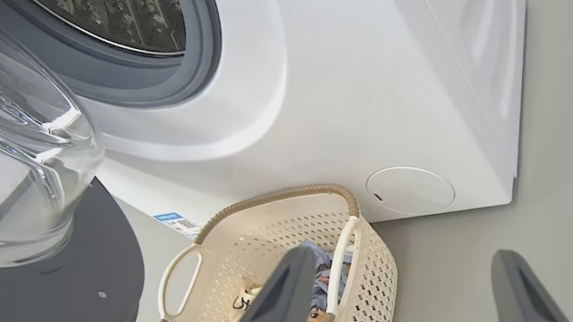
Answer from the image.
<question>Give me the range from the camera to the spot at pixel (244, 134). [inches] Leave out the unit.</question>
<answer>21.3</answer>
<question>What's the length of the vector from the spot at pixel (506, 202) to the spot at pixel (366, 75) (inches)? Leave out the unit.</question>
<answer>9.3</answer>
<question>What is the Euclidean distance between the spot at pixel (470, 270) and the spot at pixel (224, 45) (inches)? Leave out the unit.</question>
<answer>14.0</answer>
<question>How far off is the spot at pixel (424, 160) from whoever took this picture (inches)? Leave out the unit.</question>
<answer>17.9</answer>
<question>Would you say the spot at pixel (470, 270) sits under 40 inches away from the camera?</question>
<answer>Yes</answer>
<question>Find the distance between the spot at pixel (424, 160) and the spot at pixel (473, 185). [inches] Leave out the unit.</question>
<answer>2.6</answer>
<question>Give me the depth of the spot at pixel (473, 185). [inches] Leave out the unit.</question>
<answer>18.3</answer>
